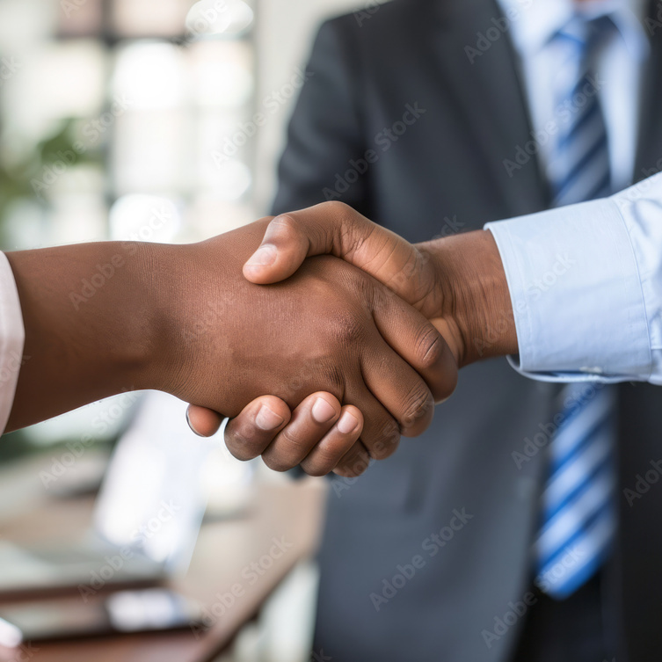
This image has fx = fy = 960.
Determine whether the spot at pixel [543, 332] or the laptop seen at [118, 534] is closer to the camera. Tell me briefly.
It looks like the spot at pixel [543, 332] is nearer.
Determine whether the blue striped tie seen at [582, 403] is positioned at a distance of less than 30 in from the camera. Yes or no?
No
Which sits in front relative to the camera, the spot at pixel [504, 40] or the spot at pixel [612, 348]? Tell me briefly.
Pretty sure it's the spot at pixel [612, 348].
